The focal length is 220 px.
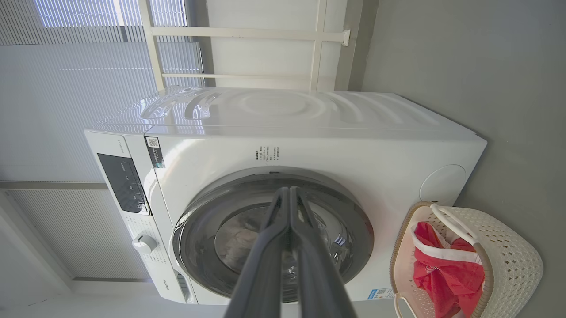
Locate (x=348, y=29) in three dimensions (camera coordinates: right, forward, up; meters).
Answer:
(0.256, 0.882, 0.529)

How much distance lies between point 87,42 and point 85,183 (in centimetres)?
80.5

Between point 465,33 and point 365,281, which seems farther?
point 365,281

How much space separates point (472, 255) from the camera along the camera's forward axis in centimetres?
35.9

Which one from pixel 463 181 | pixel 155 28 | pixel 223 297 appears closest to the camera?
pixel 463 181

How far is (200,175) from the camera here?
41.7cm

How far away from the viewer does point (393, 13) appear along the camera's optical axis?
2.401 ft

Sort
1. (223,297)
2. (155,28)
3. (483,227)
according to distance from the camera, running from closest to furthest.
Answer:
(483,227)
(223,297)
(155,28)

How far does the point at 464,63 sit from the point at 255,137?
492 millimetres

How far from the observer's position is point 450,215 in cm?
37.7

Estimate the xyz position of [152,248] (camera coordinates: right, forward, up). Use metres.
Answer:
(-0.326, 0.522, -0.221)

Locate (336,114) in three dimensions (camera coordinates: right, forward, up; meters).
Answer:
(0.115, 0.490, 0.100)

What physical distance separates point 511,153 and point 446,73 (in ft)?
0.810

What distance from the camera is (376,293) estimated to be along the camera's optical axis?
2.174ft

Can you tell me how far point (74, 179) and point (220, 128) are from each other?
1.420m

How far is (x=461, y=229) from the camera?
0.349 m

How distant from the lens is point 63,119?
42.00 inches

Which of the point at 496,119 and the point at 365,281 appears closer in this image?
the point at 496,119

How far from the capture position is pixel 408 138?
399 millimetres

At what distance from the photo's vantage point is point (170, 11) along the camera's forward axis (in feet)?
2.826

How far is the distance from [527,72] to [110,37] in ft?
4.471

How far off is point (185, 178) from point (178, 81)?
0.760m

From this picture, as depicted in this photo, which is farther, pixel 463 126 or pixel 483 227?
pixel 463 126
